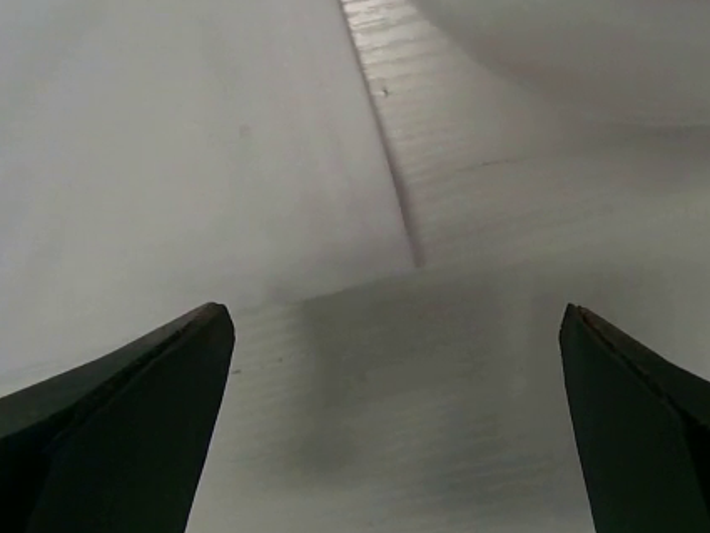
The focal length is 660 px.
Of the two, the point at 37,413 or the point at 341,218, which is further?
the point at 341,218

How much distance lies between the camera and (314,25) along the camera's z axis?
0.165 metres

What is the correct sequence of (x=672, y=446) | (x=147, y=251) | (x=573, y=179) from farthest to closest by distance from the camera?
(x=147, y=251) > (x=573, y=179) > (x=672, y=446)

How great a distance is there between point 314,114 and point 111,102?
54 millimetres

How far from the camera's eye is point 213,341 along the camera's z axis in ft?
0.466

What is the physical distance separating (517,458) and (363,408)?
0.048 m

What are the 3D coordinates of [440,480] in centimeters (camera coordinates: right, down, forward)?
(2.6, 6.4, 19.6)

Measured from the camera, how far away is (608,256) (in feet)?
0.562

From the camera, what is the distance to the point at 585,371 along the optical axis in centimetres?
12.8

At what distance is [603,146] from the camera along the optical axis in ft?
0.538

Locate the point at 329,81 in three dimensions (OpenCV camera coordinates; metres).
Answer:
(-0.006, -0.048, 0.169)

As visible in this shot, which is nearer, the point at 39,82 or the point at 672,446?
the point at 672,446

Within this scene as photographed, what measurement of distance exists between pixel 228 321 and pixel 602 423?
0.083 meters

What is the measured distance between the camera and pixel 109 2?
0.171 m

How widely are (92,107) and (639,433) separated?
15.5 cm

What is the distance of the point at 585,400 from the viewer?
12.9 centimetres

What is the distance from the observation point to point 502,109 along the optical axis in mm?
165

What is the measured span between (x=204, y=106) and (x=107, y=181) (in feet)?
0.113

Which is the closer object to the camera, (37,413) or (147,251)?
(37,413)

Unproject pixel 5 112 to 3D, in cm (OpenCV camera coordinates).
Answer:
(-9.2, -4.1, 18.2)

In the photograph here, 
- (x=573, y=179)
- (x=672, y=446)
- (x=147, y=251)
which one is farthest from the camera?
(x=147, y=251)

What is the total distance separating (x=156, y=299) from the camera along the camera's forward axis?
19.1 centimetres

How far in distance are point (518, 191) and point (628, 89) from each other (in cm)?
10.7
